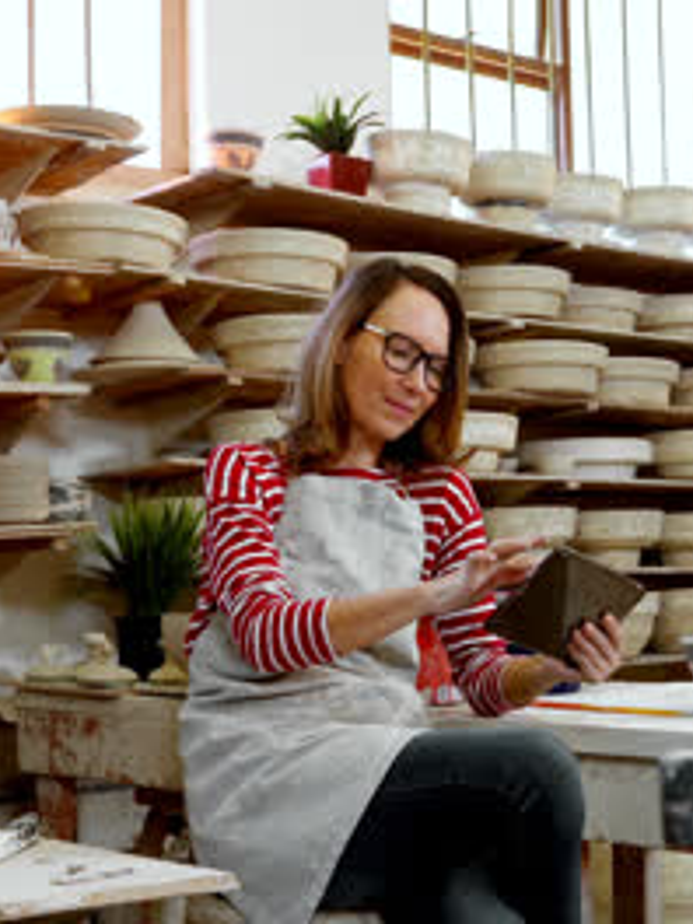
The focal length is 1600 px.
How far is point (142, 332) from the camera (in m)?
4.086
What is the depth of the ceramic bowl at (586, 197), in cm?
517.2
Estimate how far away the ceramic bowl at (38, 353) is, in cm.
387.3
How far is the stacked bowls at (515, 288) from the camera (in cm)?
477.7
